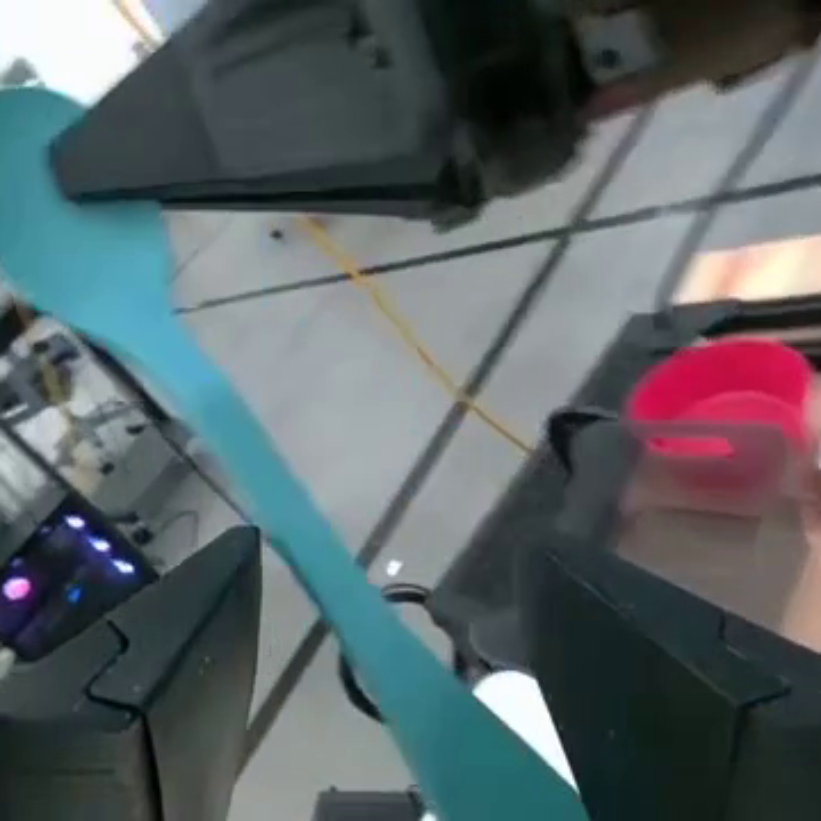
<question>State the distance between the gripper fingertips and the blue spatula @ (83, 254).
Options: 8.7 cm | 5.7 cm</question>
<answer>8.7 cm</answer>
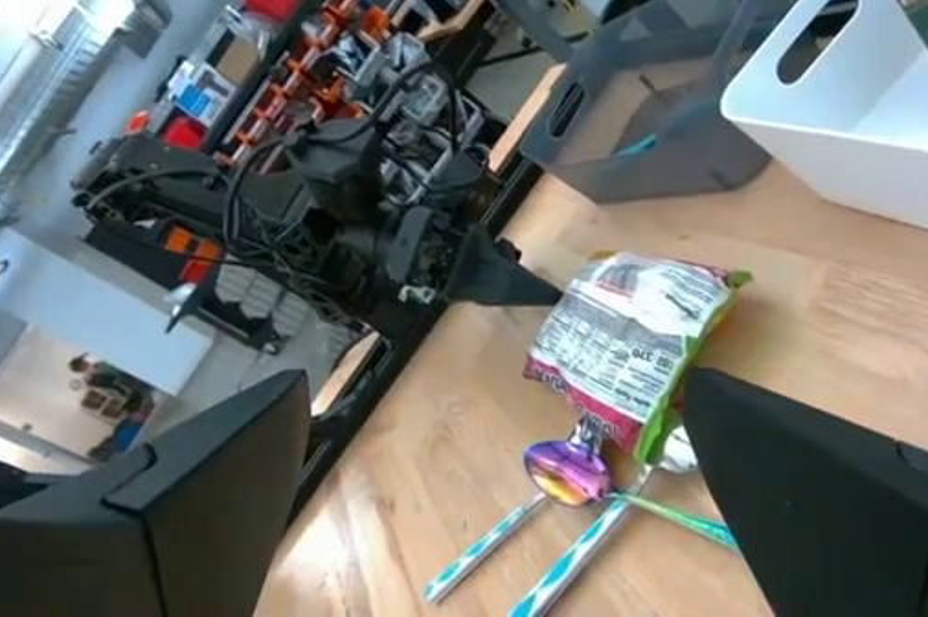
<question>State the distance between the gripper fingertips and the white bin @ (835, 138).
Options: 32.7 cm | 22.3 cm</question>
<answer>22.3 cm</answer>
